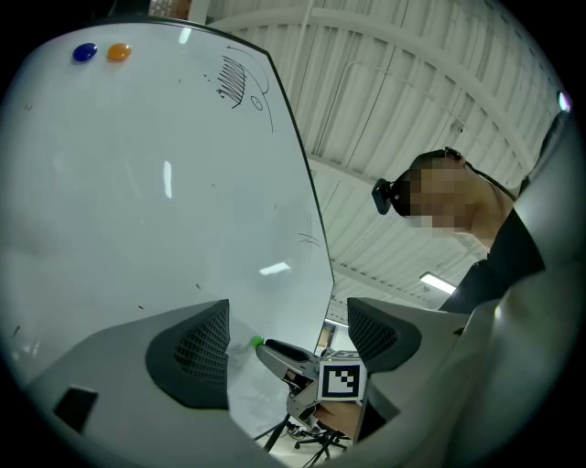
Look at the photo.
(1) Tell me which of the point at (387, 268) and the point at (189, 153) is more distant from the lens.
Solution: the point at (387, 268)
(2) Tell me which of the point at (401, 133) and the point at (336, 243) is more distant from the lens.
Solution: the point at (336, 243)
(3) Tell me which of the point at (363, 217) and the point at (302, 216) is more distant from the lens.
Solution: the point at (363, 217)
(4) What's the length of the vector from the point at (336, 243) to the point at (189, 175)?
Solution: 2.374 m
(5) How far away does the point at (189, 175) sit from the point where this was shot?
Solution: 0.136 m
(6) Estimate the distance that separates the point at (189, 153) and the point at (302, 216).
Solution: 0.333 m
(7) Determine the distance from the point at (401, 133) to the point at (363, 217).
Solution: 1.113 m
